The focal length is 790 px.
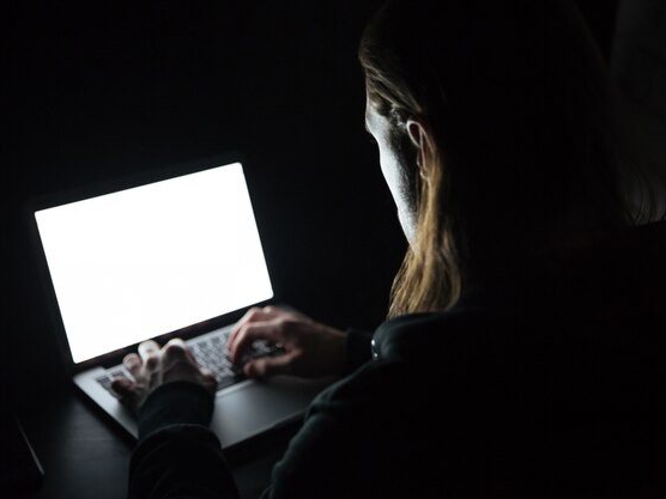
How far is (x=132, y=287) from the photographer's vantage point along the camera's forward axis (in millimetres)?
1202

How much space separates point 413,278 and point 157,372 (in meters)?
0.42

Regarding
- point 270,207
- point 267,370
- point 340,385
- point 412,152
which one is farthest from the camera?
point 270,207

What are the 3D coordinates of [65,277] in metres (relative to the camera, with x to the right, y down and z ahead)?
(-0.39, 0.04, 1.15)

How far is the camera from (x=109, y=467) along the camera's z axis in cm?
102

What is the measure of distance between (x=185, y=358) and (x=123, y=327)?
0.16 metres

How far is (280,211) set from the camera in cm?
138

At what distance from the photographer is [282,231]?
1.39 m

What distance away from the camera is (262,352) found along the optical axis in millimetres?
1210

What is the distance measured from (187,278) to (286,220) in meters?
0.23

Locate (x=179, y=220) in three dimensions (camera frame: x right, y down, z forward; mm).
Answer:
(-240, -45, 1242)

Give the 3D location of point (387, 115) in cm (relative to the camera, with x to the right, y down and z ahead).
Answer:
(6, -14, 83)

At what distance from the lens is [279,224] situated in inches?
54.4

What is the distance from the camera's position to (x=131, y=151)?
47.8 inches

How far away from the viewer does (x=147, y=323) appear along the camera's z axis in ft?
3.98

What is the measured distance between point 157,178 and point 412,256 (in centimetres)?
50

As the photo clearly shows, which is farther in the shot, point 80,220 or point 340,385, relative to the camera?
point 80,220

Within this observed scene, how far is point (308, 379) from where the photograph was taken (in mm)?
1134

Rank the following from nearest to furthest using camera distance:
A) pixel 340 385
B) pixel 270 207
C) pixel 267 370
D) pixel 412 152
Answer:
pixel 340 385, pixel 412 152, pixel 267 370, pixel 270 207

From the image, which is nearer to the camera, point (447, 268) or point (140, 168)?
point (447, 268)

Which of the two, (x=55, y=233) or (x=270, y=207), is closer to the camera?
(x=55, y=233)

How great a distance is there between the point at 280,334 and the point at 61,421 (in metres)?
0.34

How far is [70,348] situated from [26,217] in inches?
7.9
